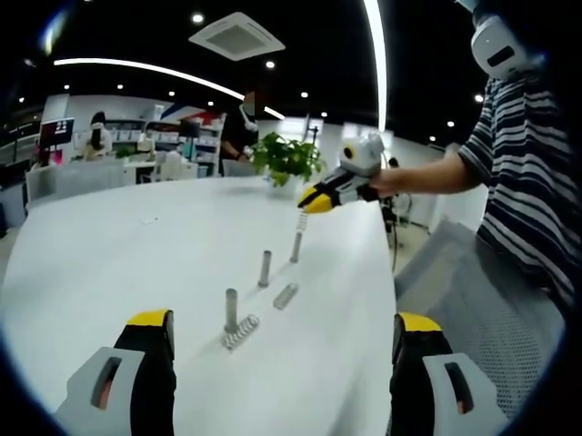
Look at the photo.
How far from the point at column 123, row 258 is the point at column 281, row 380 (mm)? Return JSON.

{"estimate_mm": 325}

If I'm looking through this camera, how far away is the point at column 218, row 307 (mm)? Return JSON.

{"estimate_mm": 221}

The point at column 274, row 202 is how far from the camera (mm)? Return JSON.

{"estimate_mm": 862}

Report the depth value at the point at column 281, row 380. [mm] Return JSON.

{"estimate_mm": 139}

